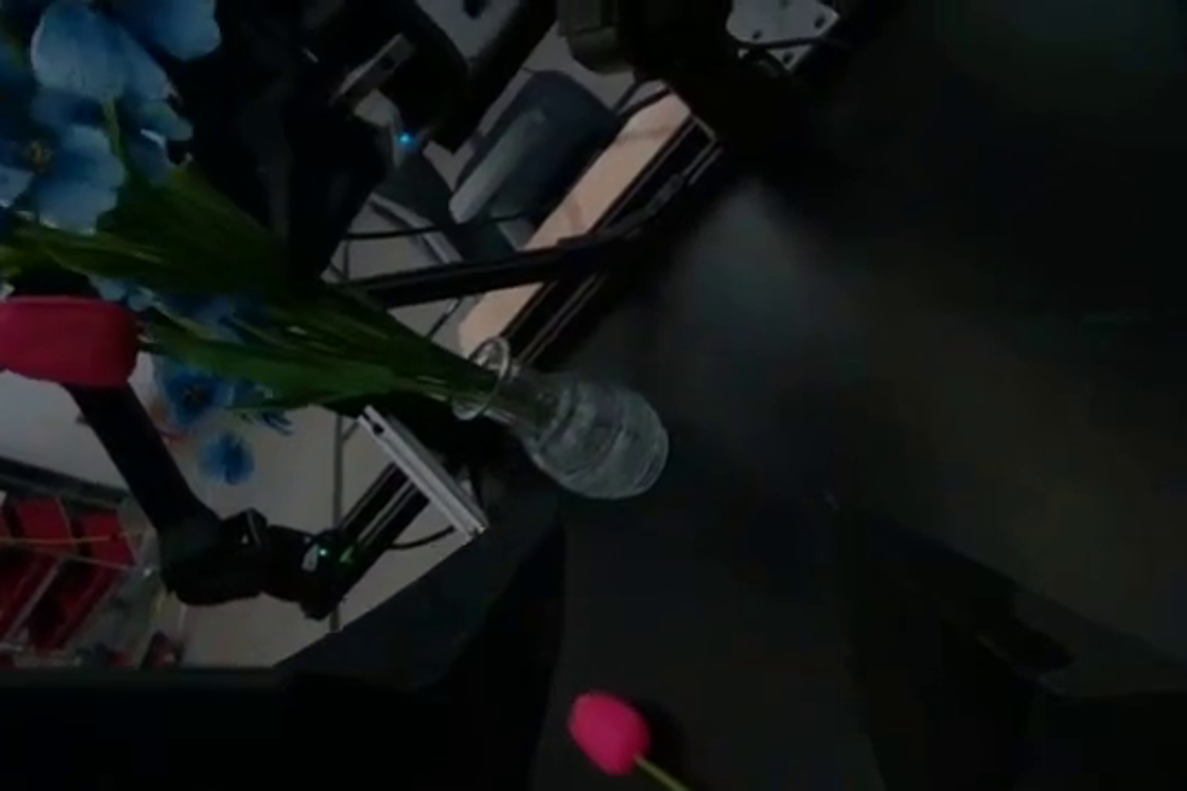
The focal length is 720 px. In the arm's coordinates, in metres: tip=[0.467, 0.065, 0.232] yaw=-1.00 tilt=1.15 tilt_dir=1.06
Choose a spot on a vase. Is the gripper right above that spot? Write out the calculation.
Vase: pixel (588, 429)
Going straight down, the gripper lands at: (1151, 708)
Offset right in the image ≈ -0.208 m
Offset up in the image ≈ 0.168 m
Image right, in the arm's axes = (cos(yaw), sin(yaw)) = (cos(-1.00), sin(-1.00)) = (0.540, -0.841)
Image up, in the arm's axes = (-sin(yaw), cos(yaw)) = (0.841, 0.540)
Move = offset right × image right + offset up × image up = -0.208 × (0.540, -0.841) + 0.168 × (0.841, 0.540) = (0.029, 0.266) m
New position = tip + move = (0.467, 0.065) + (0.029, 0.266) = (0.496, 0.331) m
Distance to move = √(0.029² + 0.266²) = 0.268 m
Lined up (within 0.02 m)? 0.268 ≥ 0.02, so no
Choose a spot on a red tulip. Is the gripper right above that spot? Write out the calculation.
Red tulip: pixel (60, 339)
Going straight down, the gripper lands at: (1151, 708)
Offset right in the image ≈ -0.212 m
Offset up in the image ≈ 0.107 m
Image right, in the arm's axes = (cos(yaw), sin(yaw)) = (cos(-1.00), sin(-1.00)) = (0.540, -0.841)
Image up, in the arm's axes = (-sin(yaw), cos(yaw)) = (0.841, 0.540)
Move = offset right × image right + offset up × image up = -0.212 × (0.540, -0.841) + 0.107 × (0.841, 0.540) = (-0.024, 0.236) m
New position = tip + move = (0.467, 0.065) + (-0.024, 0.236) = (0.443, 0.301) m
Distance to move = √((-0.024)² + 0.236²) = 0.237 m
Lined up (within 0.02 m)? 0.237 ≥ 0.02, so no
